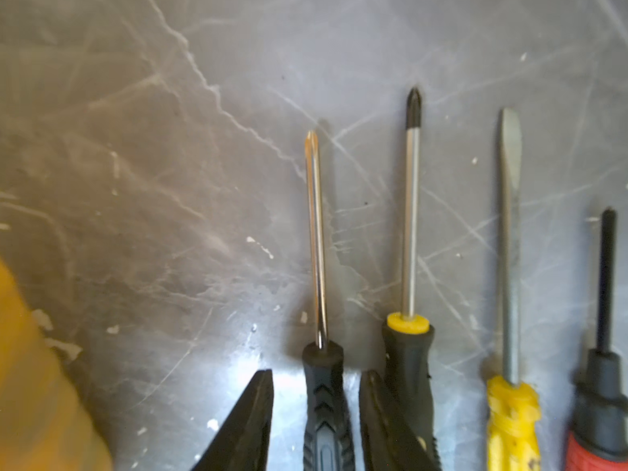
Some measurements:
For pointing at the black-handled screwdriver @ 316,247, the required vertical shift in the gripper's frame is up.
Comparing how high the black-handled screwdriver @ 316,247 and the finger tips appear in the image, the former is higher.
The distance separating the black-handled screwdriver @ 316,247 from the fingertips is 4.5 cm.
